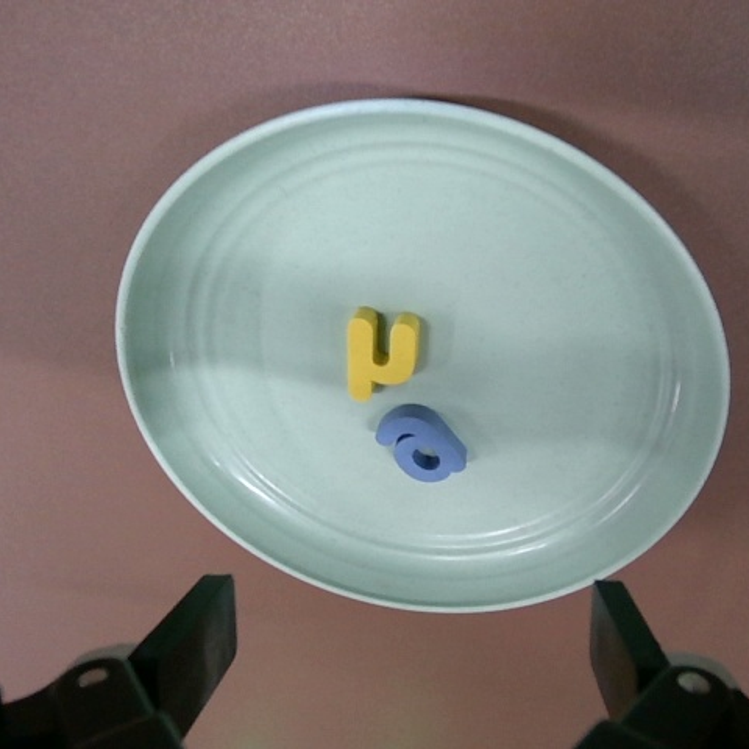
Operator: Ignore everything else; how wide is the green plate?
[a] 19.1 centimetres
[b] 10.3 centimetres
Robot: a
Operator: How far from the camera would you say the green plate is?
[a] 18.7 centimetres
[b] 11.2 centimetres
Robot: a
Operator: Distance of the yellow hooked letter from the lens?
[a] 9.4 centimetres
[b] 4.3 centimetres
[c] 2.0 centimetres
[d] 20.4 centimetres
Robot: d
